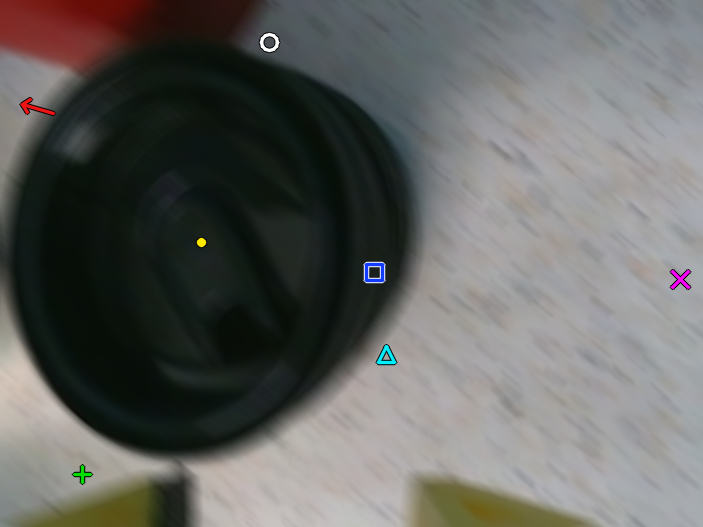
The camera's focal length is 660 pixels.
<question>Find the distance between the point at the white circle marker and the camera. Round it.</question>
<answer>Roughly 8 in.</answer>
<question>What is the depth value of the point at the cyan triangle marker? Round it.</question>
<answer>Roughly 8 in.</answer>
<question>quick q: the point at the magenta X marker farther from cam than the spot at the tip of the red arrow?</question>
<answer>Nope.</answer>
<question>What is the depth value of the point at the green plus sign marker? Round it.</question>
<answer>Roughly 9 in.</answer>
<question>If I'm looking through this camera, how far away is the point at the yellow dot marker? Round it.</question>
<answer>Roughly 6 in.</answer>
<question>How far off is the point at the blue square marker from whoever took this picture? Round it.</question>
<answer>Roughly 5 in.</answer>
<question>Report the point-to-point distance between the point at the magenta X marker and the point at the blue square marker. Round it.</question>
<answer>Roughly 4 in.</answer>
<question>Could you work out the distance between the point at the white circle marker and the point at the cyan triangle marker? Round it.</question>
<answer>Roughly 4 in.</answer>
